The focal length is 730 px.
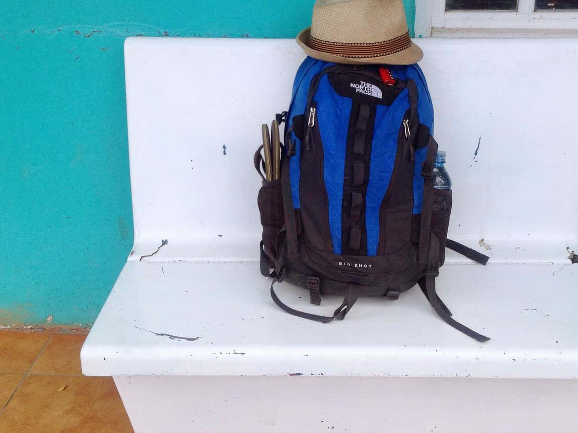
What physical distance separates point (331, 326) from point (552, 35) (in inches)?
42.4

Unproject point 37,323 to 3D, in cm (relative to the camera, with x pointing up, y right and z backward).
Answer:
(-38, -89, -266)

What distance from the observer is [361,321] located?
1.74 meters

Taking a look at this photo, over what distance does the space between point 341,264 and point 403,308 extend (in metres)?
0.19

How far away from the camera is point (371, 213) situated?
1738mm

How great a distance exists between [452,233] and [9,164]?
1414 millimetres

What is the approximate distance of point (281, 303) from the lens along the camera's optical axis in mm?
1778

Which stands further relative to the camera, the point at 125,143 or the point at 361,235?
the point at 125,143

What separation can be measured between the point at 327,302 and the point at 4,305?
1.37 m

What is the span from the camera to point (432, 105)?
1.82 meters

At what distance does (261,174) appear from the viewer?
1875 mm

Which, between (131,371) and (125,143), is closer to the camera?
(131,371)

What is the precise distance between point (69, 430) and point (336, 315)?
100 cm

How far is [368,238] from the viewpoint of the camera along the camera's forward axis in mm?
1758

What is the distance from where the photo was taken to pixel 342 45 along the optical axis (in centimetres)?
173

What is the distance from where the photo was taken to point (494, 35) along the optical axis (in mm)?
2087

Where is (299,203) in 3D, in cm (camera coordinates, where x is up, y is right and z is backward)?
(3, 3, -180)

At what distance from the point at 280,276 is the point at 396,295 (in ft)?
0.98

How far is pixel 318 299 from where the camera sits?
1814mm

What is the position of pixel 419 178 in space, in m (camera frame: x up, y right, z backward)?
(0.09, 0.32, -1.76)

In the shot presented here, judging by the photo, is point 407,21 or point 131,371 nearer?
point 131,371
